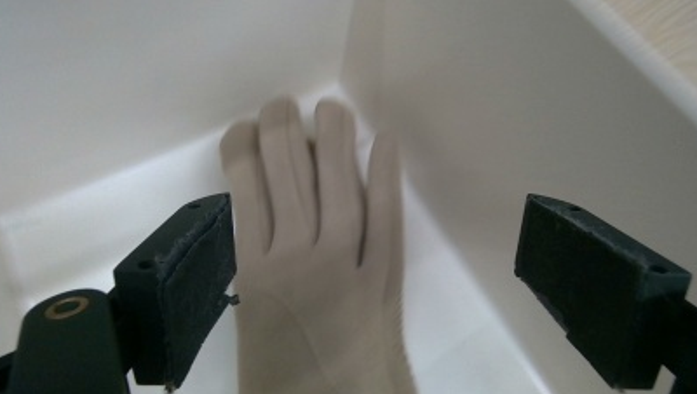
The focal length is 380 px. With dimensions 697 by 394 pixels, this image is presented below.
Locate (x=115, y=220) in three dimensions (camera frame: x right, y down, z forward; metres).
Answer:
(-0.126, 0.013, 0.202)

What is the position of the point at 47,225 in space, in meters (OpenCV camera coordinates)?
(-0.159, 0.015, 0.196)

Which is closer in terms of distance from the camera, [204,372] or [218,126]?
[204,372]

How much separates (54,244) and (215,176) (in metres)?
0.087

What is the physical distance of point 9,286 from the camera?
181mm

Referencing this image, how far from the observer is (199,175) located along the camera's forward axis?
219 millimetres

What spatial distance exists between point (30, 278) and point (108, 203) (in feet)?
0.163

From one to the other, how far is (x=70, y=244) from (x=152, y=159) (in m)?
0.061

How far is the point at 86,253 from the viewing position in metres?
0.193

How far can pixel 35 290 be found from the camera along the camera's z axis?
18.3cm

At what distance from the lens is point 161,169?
216 millimetres

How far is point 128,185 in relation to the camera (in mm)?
210

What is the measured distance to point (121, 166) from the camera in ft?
0.698

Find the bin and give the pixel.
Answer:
(499, 96)

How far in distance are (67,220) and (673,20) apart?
0.489 metres

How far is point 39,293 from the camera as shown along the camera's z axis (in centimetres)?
18.2
